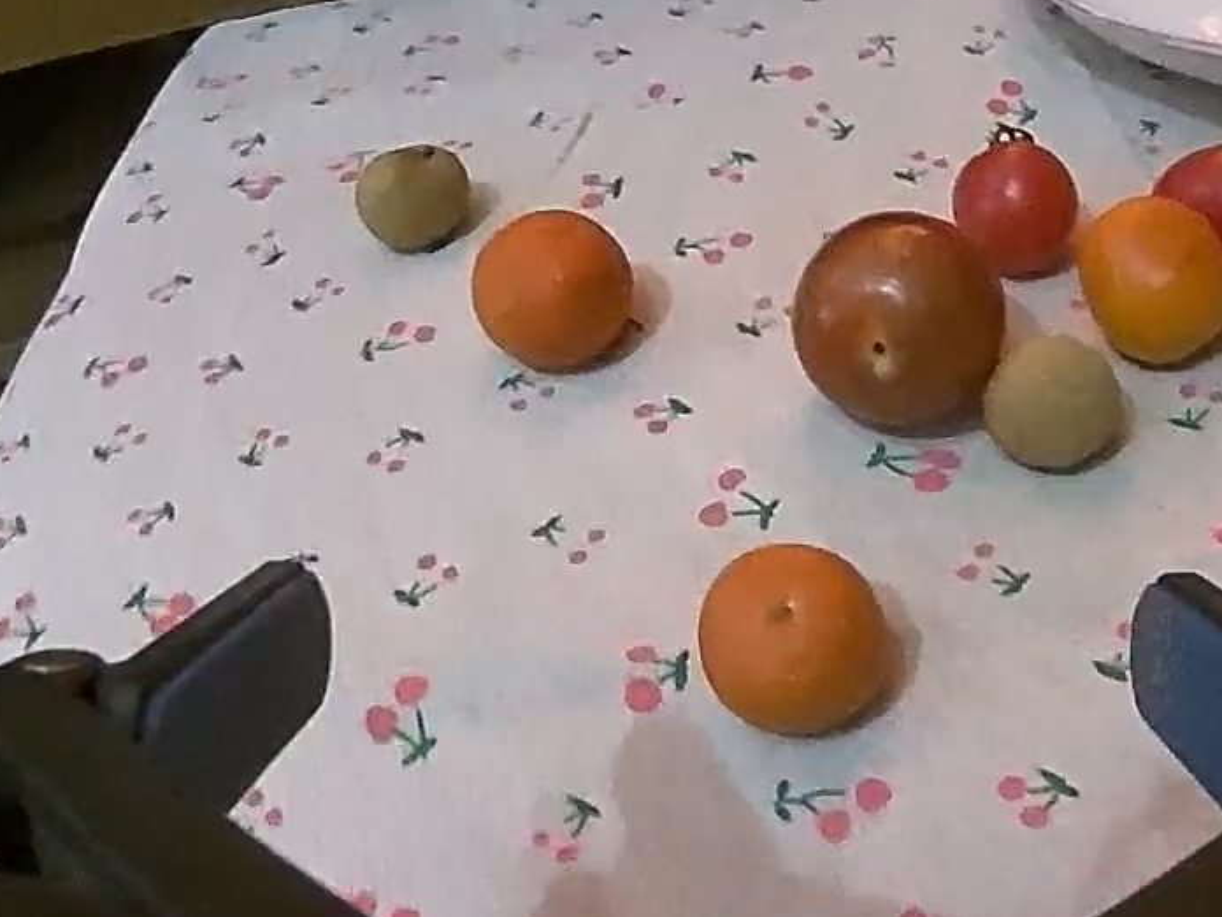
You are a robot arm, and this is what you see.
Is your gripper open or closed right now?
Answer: My gripper is open.
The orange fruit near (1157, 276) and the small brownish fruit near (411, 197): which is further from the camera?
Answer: The small brownish fruit
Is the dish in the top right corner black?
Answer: No, it's white.
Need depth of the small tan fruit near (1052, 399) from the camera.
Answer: Around 237 mm
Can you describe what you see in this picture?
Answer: Several round fruits in orange, red, brownish and dull green lie on a white cloth with a cherry print, with the two jaws of my gripper at the lower left and right and part of a white dish at the top right.
